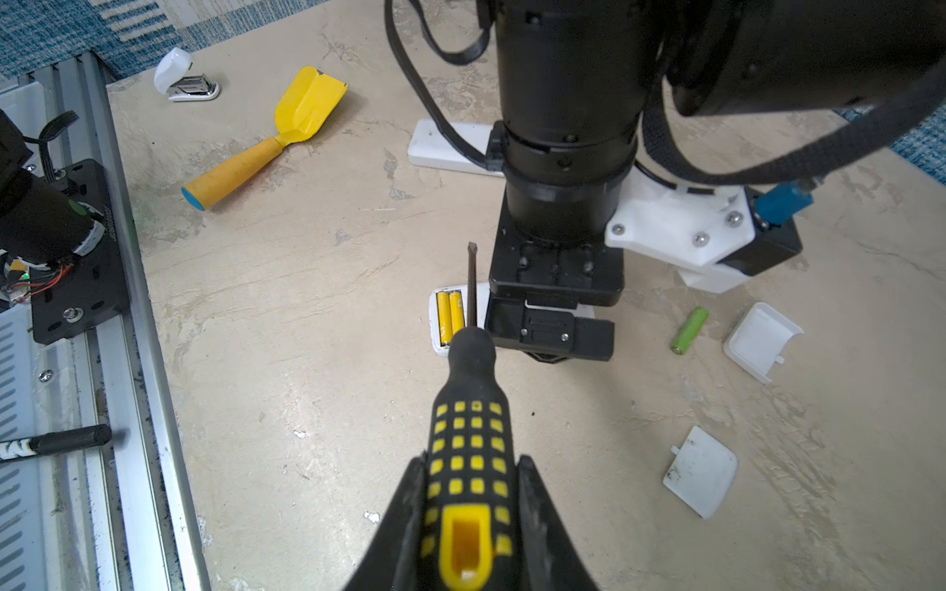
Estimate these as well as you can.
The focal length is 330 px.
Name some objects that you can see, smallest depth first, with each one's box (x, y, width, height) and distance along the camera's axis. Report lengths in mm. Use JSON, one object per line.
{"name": "yellow battery", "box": [437, 292, 17, 54], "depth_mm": 268}
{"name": "green battery", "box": [671, 307, 38, 48], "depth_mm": 269}
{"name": "yellow battery", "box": [449, 291, 16, 43], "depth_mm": 276}
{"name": "yellow toy shovel", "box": [182, 66, 166, 145], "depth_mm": 389}

